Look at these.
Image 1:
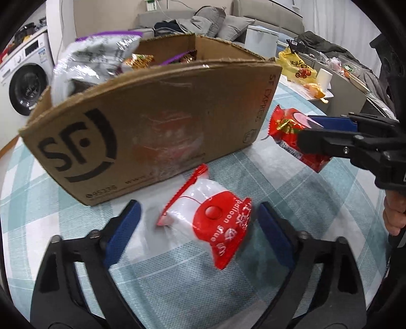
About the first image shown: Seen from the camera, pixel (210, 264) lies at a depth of 13 centimeters.
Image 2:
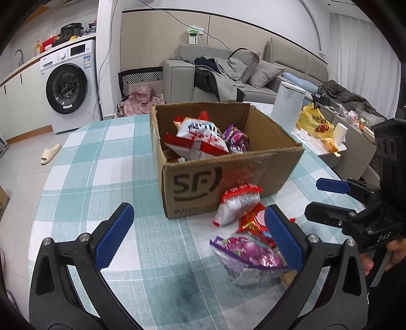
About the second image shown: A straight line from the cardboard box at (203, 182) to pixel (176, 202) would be 6 centimeters long.
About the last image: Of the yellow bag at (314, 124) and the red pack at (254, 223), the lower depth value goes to the red pack.
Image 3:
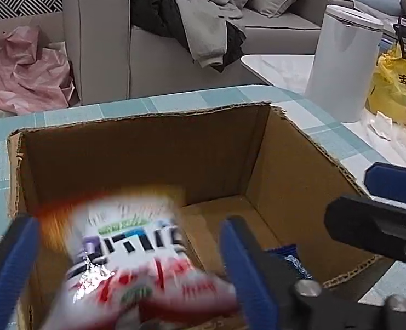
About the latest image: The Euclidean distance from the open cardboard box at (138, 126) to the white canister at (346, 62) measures 75 centimeters.
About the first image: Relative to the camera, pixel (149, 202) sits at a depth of 18 centimeters.
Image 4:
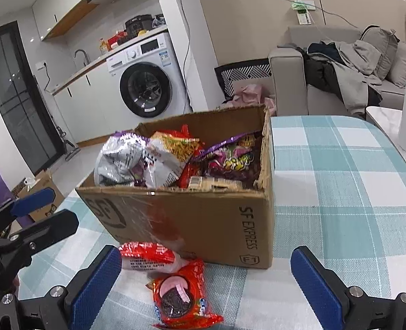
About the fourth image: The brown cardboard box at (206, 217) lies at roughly 15 centimeters from the camera.
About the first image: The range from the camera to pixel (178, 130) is 14 centimeters.
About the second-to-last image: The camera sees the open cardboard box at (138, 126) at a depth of 30 centimeters.
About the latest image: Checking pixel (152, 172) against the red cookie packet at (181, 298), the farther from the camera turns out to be pixel (152, 172).
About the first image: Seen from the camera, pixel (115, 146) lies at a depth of 12 centimeters.
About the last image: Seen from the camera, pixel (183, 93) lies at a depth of 162 centimeters.
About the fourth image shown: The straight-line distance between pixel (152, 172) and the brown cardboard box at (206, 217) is 10 centimeters.
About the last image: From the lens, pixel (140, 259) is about 17 centimeters away.
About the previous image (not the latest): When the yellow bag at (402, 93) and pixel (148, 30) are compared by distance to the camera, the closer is the yellow bag at (402, 93).
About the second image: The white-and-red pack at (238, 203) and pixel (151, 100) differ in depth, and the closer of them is the white-and-red pack at (238, 203).
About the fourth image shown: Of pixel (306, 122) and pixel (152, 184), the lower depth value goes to pixel (152, 184).
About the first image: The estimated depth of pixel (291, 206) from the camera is 17 centimeters.
